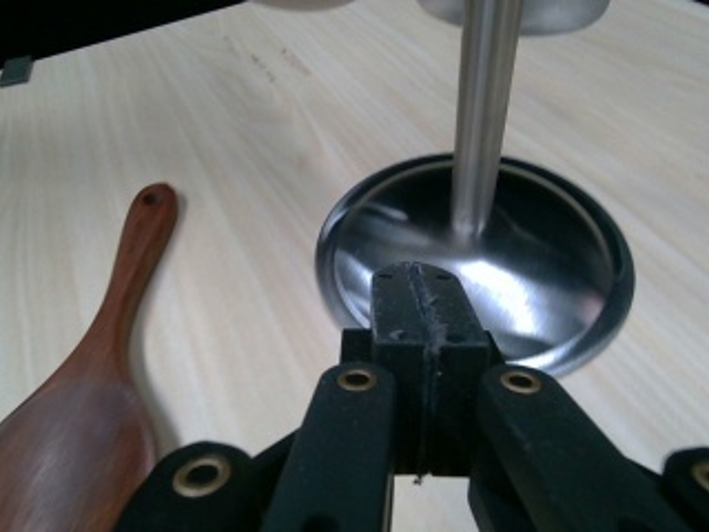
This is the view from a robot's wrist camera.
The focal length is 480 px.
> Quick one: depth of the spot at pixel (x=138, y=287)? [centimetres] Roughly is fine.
23cm
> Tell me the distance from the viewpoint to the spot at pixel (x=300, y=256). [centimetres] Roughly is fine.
24cm
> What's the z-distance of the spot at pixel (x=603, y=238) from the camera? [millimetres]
227mm
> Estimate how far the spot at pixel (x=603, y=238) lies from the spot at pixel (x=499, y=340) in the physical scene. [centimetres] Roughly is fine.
8cm
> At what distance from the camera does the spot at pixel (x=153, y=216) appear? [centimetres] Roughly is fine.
25cm
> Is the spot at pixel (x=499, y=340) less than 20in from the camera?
Yes
